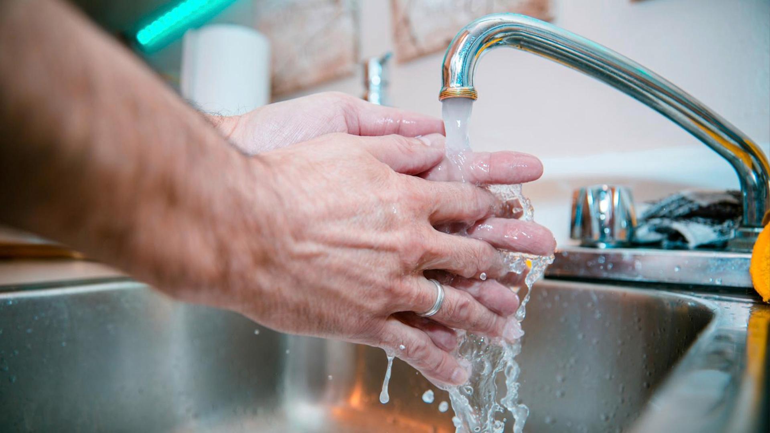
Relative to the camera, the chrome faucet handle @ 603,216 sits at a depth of 50 centimetres.
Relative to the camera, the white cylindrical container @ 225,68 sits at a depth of 85 centimetres.
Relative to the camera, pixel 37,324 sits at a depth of 48 centimetres.
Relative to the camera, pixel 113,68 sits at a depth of 23 centimetres.
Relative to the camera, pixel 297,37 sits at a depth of 93 centimetres.
